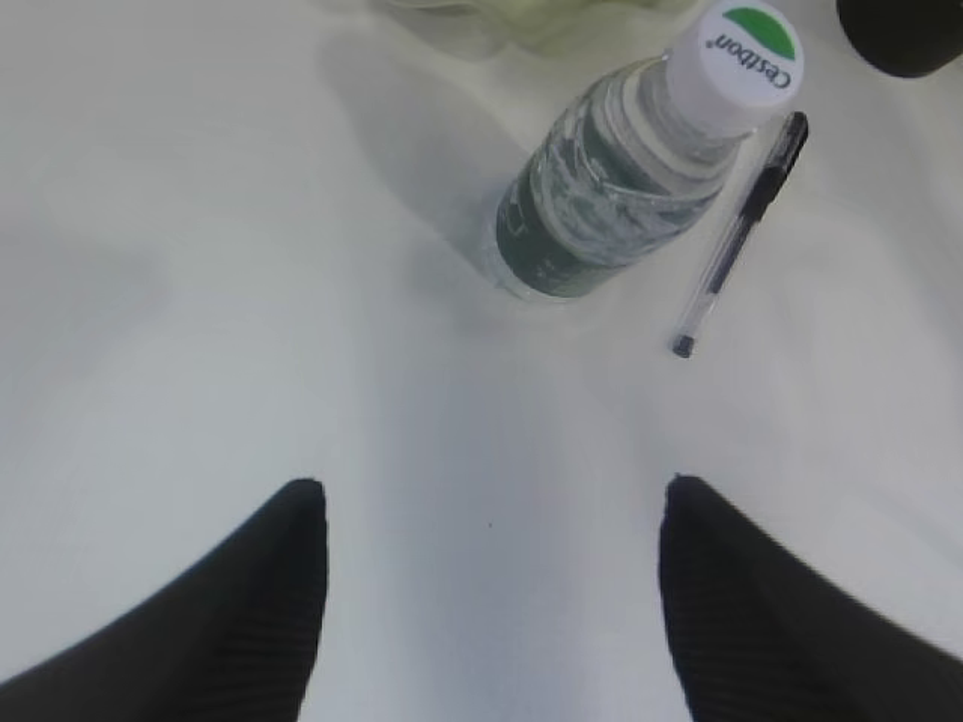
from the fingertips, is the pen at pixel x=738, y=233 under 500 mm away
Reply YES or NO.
YES
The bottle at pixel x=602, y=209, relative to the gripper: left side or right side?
right
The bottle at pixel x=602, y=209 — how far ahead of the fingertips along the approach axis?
14.4 cm
